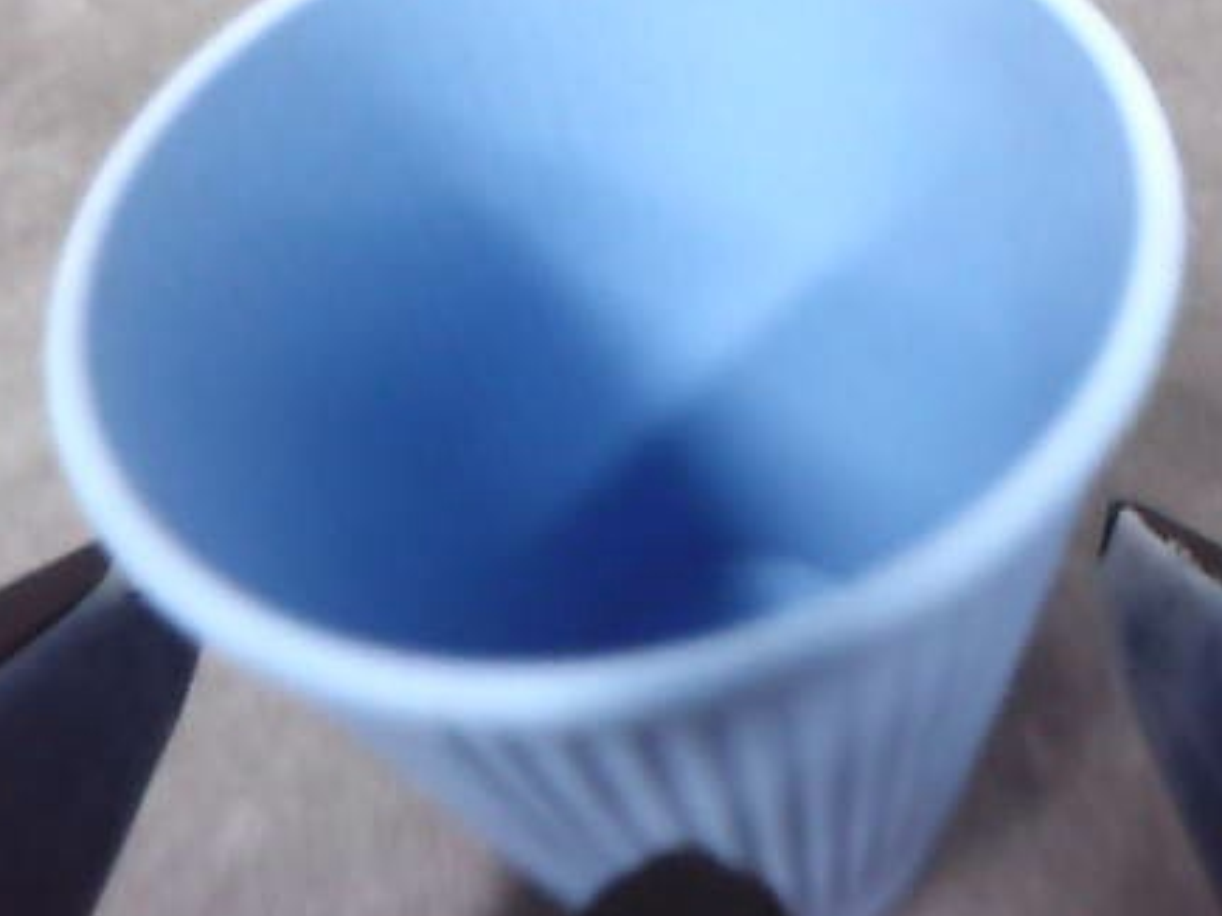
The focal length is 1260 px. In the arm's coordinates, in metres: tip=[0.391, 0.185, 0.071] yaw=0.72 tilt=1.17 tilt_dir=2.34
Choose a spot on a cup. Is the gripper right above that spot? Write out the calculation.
Cup: at (619, 375)
Spot straight below the gripper: (703, 762)
Offset right in the picture ≈ -0.007 m
Offset up in the picture ≈ 0.027 m
Picture right, in the arm's axes = (cos(yaw), sin(yaw)) = (cos(0.72), sin(0.72)) = (0.752, 0.659)
Picture up, in the arm's axes = (-sin(yaw), cos(yaw)) = (-0.659, 0.752)
Move = offset right * picture right + offset up * picture up = -0.007 * (0.752, 0.659) + 0.027 * (-0.659, 0.752) = (-0.023, 0.016) m
New position = tip + move = (0.391, 0.185) + (-0.023, 0.016) = (0.368, 0.201) m
Distance to move = sqrt((-0.023)^2 + 0.016^2) = 0.028 m
Lined up (within 0.02 m)? 0.028 >= 0.02, so no
